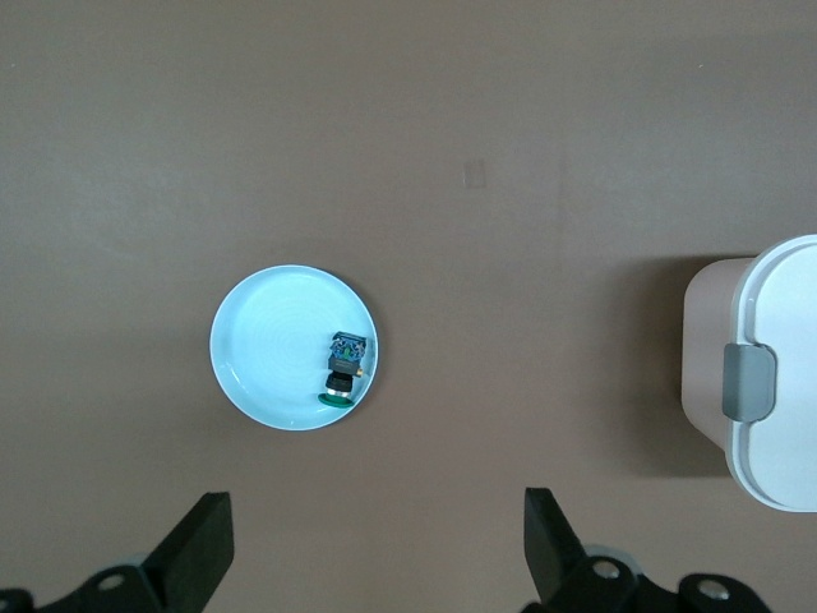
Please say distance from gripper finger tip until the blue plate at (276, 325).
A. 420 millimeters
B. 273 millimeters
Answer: A
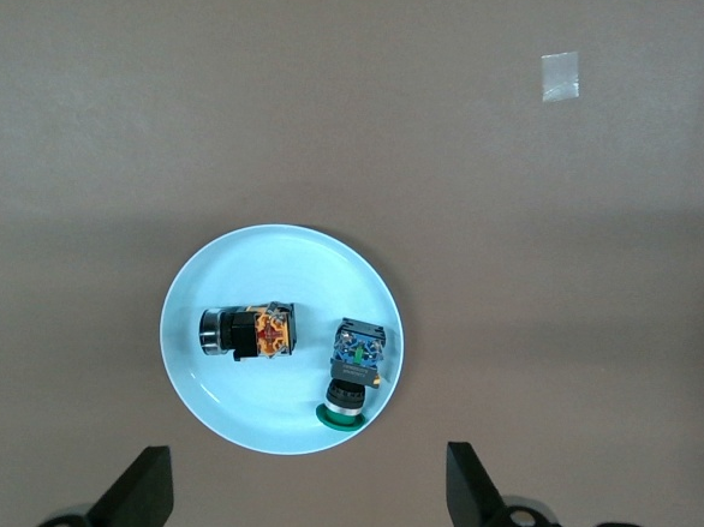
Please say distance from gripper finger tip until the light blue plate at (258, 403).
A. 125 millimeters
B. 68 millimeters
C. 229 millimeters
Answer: C
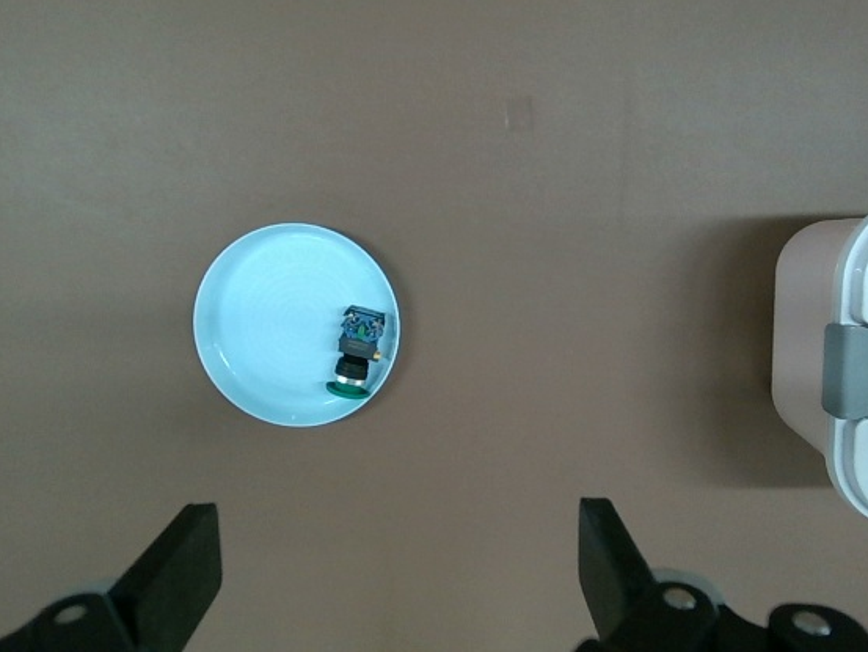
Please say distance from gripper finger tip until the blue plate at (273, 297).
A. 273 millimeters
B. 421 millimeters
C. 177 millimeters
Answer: B
